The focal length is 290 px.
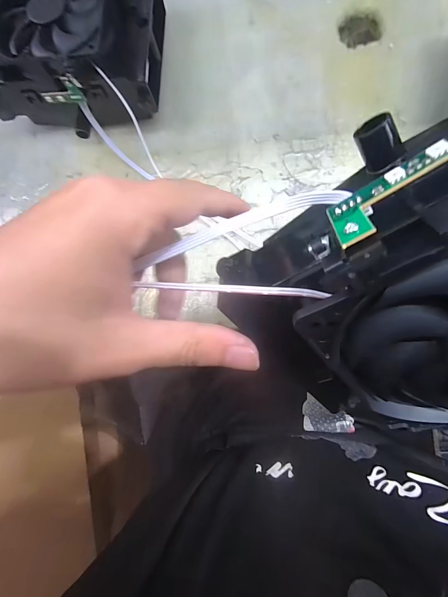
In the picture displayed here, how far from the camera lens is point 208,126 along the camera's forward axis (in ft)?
1.095

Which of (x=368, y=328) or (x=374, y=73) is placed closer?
(x=368, y=328)

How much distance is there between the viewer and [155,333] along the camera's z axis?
12.2 centimetres

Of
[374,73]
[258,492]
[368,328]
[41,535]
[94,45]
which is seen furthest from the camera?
[41,535]

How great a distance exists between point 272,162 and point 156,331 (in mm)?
276

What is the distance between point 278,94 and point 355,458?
375mm

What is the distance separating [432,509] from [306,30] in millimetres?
462

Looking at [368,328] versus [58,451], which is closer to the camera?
[368,328]

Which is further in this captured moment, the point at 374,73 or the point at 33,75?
the point at 374,73

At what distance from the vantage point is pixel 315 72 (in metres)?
0.323

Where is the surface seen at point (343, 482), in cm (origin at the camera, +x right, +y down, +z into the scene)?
(8.3, 12.9, 20.3)

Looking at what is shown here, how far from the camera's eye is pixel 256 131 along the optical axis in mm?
328

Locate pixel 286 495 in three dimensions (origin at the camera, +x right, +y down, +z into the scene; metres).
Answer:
(0.042, 0.133, 0.195)

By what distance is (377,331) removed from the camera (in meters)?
0.121

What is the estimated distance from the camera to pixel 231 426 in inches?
12.12

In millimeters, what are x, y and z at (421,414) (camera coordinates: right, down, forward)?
(106, 63, 158)

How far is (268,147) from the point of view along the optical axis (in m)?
0.326

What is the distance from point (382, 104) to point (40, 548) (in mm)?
664

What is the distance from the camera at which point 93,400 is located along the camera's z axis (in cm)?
72.1

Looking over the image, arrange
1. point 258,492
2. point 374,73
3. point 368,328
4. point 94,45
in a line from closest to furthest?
point 368,328 → point 258,492 → point 94,45 → point 374,73

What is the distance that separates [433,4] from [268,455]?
0.487 meters

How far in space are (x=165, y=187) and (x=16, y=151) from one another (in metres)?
0.390

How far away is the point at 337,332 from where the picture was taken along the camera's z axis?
116 mm
